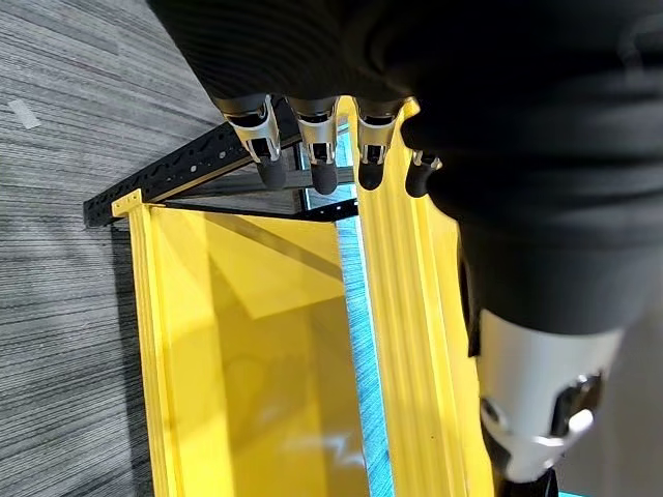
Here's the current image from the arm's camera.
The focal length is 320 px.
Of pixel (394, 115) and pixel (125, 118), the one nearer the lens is pixel (394, 115).
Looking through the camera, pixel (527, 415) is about 71 millimetres away.
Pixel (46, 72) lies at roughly 479 millimetres from the camera.
